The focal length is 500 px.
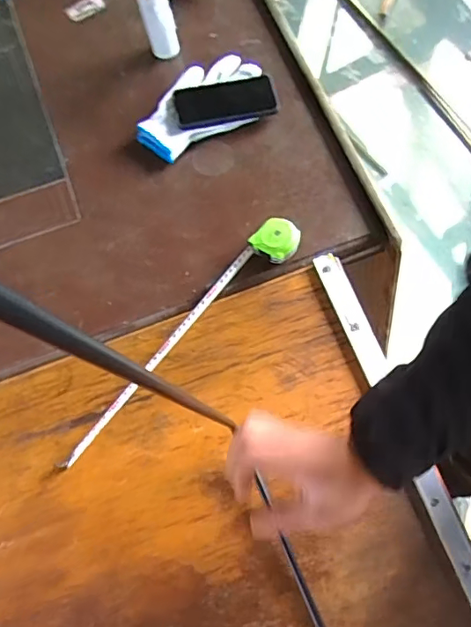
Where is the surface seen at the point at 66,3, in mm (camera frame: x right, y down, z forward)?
(-292, -542, 986)

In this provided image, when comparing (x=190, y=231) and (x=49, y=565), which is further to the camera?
(x=190, y=231)

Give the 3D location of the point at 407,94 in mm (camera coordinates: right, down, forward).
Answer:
(625, -779, 1838)

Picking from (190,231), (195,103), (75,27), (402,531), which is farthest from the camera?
(75,27)

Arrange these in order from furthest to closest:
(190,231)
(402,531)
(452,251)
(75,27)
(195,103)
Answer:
(452,251) → (75,27) → (195,103) → (190,231) → (402,531)

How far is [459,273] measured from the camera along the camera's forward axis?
1.515 metres

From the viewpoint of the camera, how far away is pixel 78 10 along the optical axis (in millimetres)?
967

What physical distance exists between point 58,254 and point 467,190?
1.411 metres

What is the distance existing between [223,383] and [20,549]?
0.319m

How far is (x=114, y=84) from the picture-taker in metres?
0.889

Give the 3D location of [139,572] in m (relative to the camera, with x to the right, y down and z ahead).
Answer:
(-0.116, 0.316, 0.593)

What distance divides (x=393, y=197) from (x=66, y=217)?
1179 mm

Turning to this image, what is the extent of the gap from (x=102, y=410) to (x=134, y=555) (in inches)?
7.39

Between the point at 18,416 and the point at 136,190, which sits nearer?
the point at 18,416

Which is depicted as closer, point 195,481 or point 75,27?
point 195,481

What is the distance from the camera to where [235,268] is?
71.6 centimetres

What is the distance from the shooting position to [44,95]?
0.883 meters

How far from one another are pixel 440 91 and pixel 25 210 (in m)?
1.654

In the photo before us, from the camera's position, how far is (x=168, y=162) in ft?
2.668

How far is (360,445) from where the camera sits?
458 mm

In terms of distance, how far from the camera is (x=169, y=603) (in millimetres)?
574

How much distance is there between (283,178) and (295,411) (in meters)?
0.355

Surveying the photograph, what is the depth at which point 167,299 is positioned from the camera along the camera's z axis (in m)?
0.719
